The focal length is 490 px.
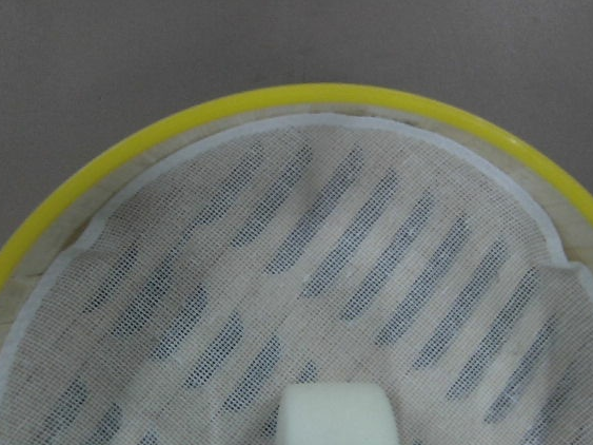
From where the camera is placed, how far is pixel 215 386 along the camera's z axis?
0.554 ft

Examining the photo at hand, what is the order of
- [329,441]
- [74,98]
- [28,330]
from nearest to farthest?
[329,441]
[28,330]
[74,98]

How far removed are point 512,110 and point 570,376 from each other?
109 millimetres

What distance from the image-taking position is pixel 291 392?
0.147 metres

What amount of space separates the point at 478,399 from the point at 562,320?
4.0 cm

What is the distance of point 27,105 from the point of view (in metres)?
0.203

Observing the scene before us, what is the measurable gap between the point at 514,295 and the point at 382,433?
0.237 feet

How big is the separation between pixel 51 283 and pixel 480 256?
0.145 meters

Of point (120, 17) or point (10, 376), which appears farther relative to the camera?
point (120, 17)

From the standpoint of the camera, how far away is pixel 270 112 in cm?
14.5

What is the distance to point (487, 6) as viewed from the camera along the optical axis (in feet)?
0.688

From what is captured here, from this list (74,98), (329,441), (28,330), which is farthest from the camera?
(74,98)

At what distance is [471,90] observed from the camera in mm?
207

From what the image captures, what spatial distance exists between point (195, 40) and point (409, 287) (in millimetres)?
133

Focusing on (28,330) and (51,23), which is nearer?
(28,330)

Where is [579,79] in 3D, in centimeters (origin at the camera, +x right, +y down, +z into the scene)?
(12.3, -6.2, 20.8)

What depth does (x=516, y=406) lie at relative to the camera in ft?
0.557

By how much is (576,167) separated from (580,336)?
7.8cm

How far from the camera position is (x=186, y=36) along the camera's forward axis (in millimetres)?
206

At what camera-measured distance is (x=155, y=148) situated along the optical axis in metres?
0.142

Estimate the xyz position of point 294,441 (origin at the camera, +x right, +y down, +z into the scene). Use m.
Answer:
(-0.001, 0.060, 0.136)

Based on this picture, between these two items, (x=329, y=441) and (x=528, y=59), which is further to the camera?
(x=528, y=59)

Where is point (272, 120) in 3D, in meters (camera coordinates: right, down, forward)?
(-0.007, -0.031, 0.152)
